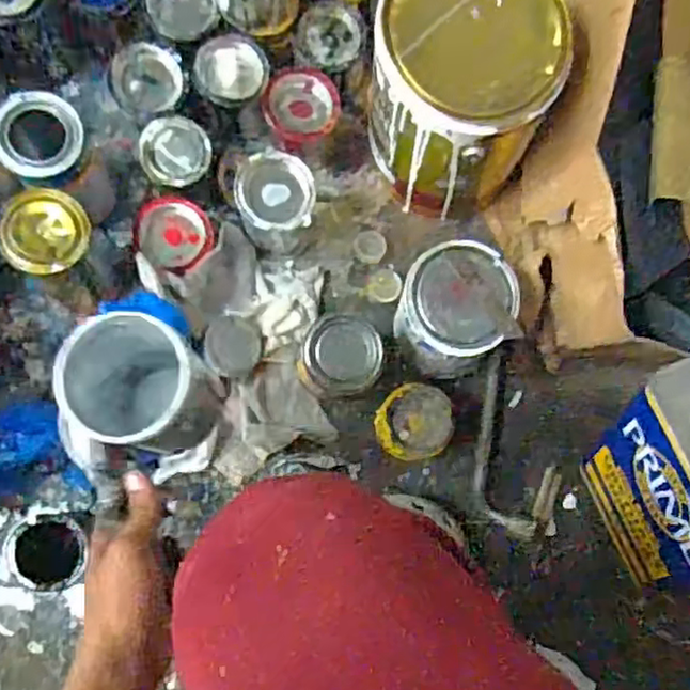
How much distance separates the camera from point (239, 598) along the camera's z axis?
367 millimetres

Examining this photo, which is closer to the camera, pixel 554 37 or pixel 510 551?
pixel 554 37

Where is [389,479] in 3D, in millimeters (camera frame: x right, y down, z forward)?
(49, 146, 769)

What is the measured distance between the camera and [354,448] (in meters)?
0.77

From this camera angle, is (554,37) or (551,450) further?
(551,450)

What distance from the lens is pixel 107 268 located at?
2.677 feet

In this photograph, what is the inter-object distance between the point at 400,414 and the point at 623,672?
0.35 metres

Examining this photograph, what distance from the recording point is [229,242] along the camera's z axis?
2.574 ft

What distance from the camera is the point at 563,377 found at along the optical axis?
0.77 metres

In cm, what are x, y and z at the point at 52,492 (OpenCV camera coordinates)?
(-29.5, 15.5, 76.4)

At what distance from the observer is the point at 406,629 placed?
0.39 m

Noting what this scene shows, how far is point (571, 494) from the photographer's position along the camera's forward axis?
30.18 inches

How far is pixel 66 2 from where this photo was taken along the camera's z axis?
0.76 metres

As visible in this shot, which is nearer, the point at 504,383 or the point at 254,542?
the point at 254,542

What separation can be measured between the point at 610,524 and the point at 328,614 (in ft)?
1.38

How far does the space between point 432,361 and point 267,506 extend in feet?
1.11

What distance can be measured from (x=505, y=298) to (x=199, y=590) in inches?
16.53

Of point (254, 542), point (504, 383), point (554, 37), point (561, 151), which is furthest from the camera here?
point (504, 383)

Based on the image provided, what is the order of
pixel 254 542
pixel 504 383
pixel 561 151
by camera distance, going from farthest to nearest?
pixel 504 383 > pixel 561 151 > pixel 254 542

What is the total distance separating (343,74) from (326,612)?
58.0 cm

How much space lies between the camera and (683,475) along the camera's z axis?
0.52 meters

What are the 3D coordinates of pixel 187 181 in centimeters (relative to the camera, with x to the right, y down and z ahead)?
(-14.7, -15.1, 75.4)

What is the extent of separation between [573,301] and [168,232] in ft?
1.32
